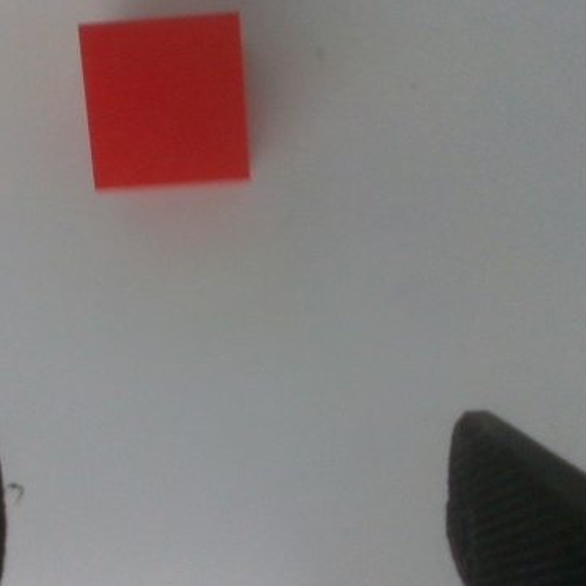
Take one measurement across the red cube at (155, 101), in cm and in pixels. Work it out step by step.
Actual size: about 4.7 cm
Opposite edges: (87, 107), (245, 95)
Size in pixels = sqrt((245 - 87)^2 + (107 - 95)^2) = 158 px
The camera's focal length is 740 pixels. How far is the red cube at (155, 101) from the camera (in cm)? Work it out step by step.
Depth = focal length * actual size / size in pixels = 740 * 4.7 / 158 = 22.0 cm
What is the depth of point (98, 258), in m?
0.279
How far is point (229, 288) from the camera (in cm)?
27.9
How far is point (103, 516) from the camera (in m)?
0.294
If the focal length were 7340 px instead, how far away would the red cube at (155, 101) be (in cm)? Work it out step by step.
Depth = focal length * actual size / size in pixels = 7340 * 4.7 / 158 = 218.3 cm
